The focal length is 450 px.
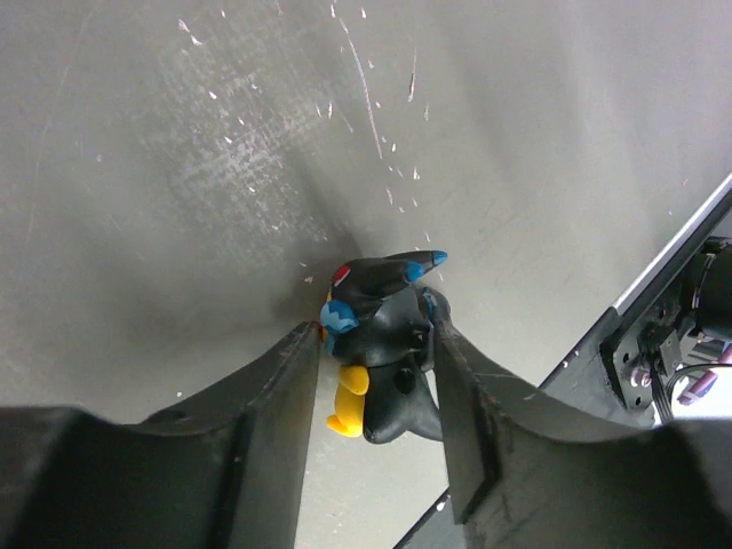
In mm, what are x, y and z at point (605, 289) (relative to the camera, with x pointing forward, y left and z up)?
(256, -135, -8)

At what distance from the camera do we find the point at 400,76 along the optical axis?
0.517ft

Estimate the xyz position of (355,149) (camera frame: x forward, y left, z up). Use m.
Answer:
(0.154, 0.006, 0.044)

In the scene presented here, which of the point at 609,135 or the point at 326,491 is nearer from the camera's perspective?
the point at 326,491

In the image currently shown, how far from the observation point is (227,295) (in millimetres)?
141

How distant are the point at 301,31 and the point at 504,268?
0.131 meters

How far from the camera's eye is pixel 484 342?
8.26 inches

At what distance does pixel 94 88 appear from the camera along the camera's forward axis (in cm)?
11.2

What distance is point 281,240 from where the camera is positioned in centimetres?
14.7

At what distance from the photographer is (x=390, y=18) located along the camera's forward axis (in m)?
0.151

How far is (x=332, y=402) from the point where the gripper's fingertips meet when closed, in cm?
4.0

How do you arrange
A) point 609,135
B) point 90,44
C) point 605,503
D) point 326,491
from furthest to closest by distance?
point 609,135, point 326,491, point 90,44, point 605,503

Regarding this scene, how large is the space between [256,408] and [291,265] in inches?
3.02

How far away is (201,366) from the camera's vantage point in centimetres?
14.2

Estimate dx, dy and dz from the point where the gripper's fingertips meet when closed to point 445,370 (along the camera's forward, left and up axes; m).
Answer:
(-0.024, -0.020, -0.007)

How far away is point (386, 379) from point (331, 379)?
3.4 centimetres

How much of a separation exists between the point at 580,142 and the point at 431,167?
0.307ft

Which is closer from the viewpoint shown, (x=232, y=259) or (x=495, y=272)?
(x=232, y=259)

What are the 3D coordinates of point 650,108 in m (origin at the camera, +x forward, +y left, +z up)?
(0.243, -0.153, 0.092)

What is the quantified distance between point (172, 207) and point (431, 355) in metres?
0.093

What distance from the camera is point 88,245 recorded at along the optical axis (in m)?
0.119

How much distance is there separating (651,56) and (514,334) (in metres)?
0.165

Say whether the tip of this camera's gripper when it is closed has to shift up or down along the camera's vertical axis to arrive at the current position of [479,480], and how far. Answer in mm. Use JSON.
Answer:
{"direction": "down", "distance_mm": 20}

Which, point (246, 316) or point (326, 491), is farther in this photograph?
point (326, 491)

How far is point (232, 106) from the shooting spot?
0.130 m

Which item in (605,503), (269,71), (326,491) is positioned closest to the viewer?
(605,503)

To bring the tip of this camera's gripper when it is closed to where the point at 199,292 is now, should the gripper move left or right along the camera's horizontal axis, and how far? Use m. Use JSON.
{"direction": "left", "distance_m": 0.054}
